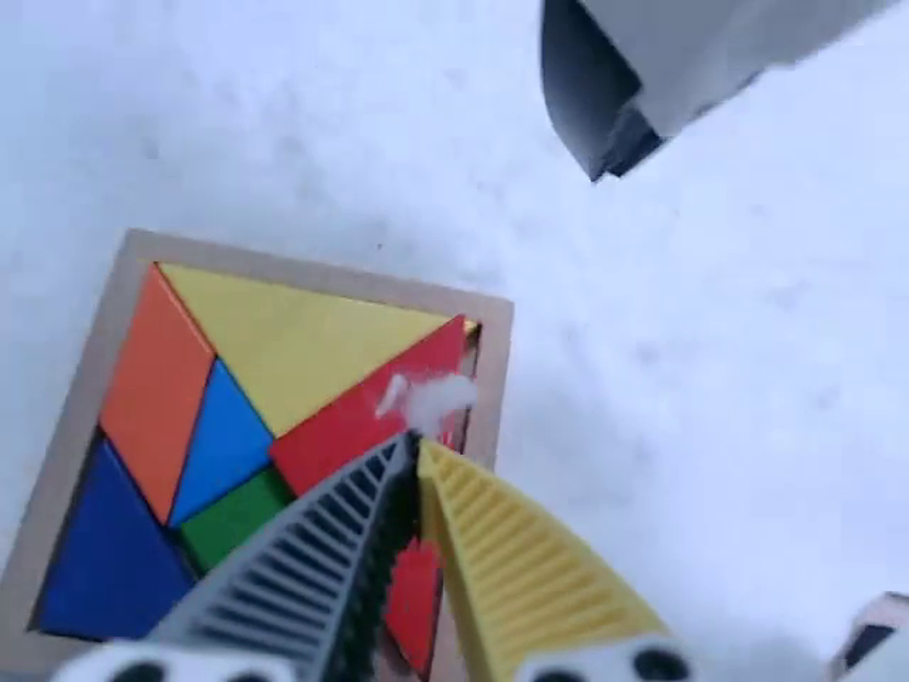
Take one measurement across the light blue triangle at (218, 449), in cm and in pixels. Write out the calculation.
Real size ~ 2.1 cm
Endpoints: (190, 441), (267, 463)
Size in pixels = sqrt((267 - 190)**2 + (463 - 441)**2) = 80 px
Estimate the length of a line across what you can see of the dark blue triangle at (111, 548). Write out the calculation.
Real size ~ 3.6 cm
Endpoints: (62, 531), (193, 578)
Size in pixels = sqrt((193 - 62)**2 + (578 - 531)**2) = 139 px
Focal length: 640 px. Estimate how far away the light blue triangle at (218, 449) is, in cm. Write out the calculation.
Distance from the camera = focal length * real size / size in pixels = 640 * 2.1 / 80 = 16.8 cm
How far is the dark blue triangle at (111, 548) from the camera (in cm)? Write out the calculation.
Distance from the camera = focal length * real size / size in pixels = 640 * 3.6 / 139 = 16.6 cm
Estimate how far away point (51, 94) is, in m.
0.215
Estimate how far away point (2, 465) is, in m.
0.175
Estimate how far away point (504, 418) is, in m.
0.196
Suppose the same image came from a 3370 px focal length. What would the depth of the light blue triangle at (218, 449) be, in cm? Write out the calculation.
Distance from the camera = focal length * real size / size in pixels = 3370 * 2.1 / 80 = 88.5 cm
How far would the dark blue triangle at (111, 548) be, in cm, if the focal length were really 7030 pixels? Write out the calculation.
Distance from the camera = focal length * real size / size in pixels = 7030 * 3.6 / 139 = 182.1 cm
